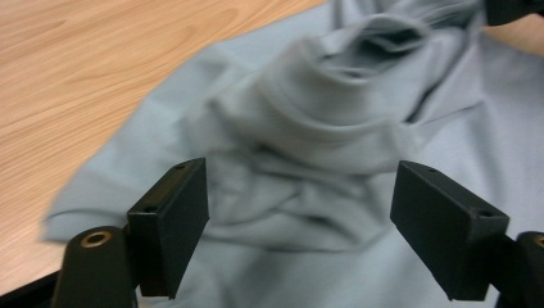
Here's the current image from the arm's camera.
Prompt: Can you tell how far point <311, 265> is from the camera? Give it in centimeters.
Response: 13.8

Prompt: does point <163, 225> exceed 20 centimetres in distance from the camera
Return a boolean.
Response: false

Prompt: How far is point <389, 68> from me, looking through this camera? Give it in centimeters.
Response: 19.6

